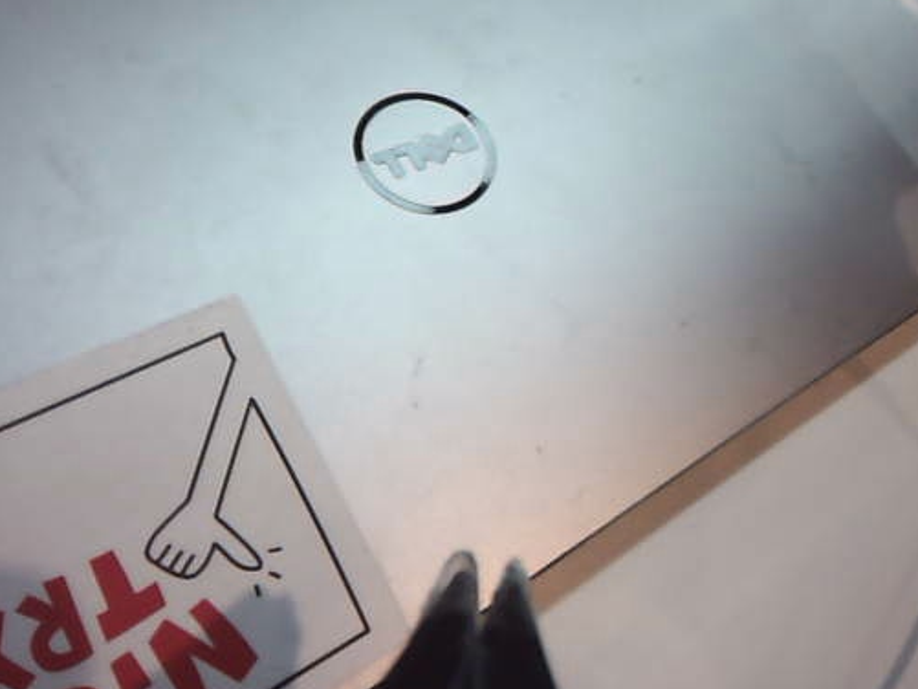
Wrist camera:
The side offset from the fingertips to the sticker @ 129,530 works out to 0.084 m to the left.
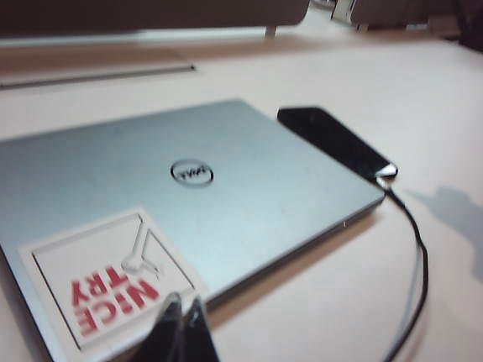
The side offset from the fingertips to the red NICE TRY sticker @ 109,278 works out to 0.063 m to the left.
